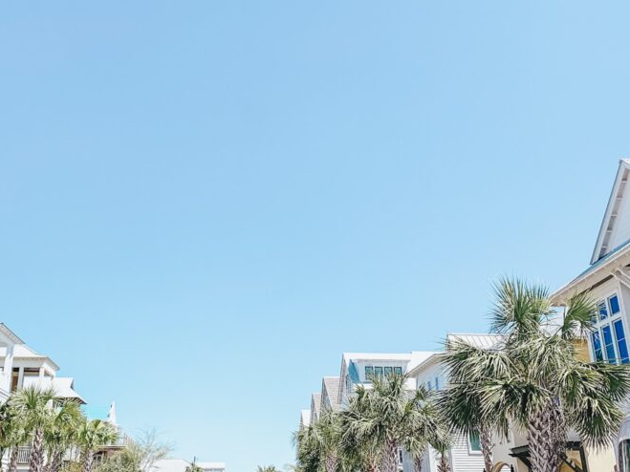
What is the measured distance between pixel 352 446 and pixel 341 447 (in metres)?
1.10

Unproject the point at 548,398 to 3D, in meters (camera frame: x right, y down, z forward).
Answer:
(4.94, 3.47, 15.06)

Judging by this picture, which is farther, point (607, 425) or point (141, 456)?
point (141, 456)

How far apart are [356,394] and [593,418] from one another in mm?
11901

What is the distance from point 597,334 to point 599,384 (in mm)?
7351

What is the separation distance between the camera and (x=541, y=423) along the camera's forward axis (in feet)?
49.6

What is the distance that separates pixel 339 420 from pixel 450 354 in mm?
11445

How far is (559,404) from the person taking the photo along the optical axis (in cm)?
1536

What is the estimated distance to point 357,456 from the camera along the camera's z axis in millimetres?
26276

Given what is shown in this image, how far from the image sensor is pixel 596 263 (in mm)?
21594

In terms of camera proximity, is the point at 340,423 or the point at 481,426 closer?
the point at 481,426

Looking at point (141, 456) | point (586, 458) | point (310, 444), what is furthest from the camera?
point (141, 456)

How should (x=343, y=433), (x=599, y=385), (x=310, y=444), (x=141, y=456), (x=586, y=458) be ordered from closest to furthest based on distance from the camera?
(x=599, y=385) < (x=586, y=458) < (x=343, y=433) < (x=310, y=444) < (x=141, y=456)

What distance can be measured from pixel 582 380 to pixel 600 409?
73 cm

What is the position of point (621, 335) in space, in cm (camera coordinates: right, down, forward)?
(886, 288, 2062)

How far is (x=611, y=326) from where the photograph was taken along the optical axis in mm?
21177

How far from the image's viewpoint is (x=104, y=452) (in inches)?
2216

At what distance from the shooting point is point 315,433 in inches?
1352

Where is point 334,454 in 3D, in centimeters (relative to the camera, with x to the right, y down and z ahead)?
(82, 1005, 3178)

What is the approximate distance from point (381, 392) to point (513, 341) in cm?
933

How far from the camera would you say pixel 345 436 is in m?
25.3

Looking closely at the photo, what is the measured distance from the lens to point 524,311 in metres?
16.0
